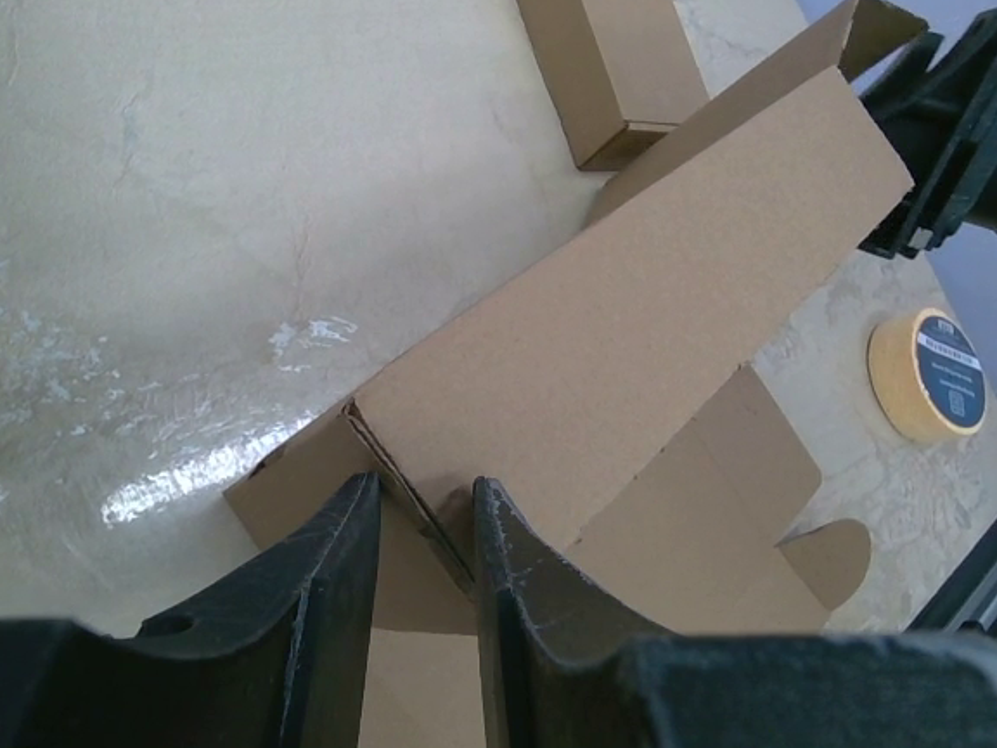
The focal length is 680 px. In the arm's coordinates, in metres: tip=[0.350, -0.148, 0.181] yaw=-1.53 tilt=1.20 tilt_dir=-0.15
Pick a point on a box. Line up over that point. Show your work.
Box: pixel (620, 73)
Where the gripper would land: (423, 489)
Offset right in the image ≈ 0.185 m
Offset up in the image ≈ 0.292 m
Image right, in the arm's axes = (cos(yaw), sin(yaw)) = (cos(-1.53), sin(-1.53)) = (0.041, -0.999)
Image up, in the arm's axes = (-sin(yaw), cos(yaw)) = (0.999, 0.041)
Move = offset right * image right + offset up * image up = 0.185 * (0.041, -0.999) + 0.292 * (0.999, 0.041) = (0.299, -0.173) m
New position = tip + move = (0.350, -0.148) + (0.299, -0.173) = (0.649, -0.321) m
Length of the move = sqrt(0.299^2 + (-0.173)^2) = 0.345 m
Lined up to begin with (within 0.02 m)? 0.345 >= 0.02, so no
